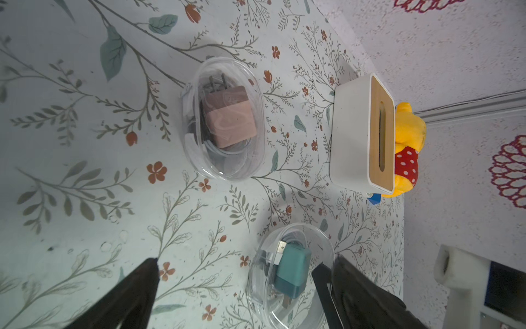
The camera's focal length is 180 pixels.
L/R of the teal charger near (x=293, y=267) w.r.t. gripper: right
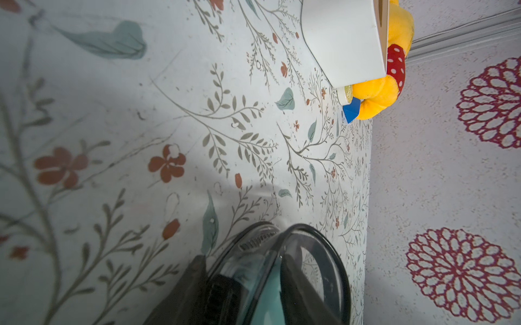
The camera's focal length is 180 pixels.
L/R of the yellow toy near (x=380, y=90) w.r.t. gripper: right
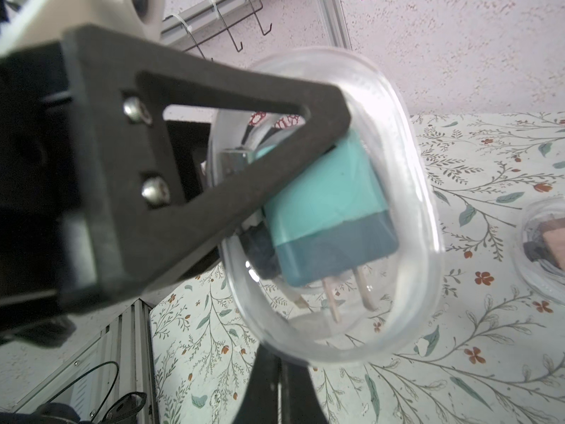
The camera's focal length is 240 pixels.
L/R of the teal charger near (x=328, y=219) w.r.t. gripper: right
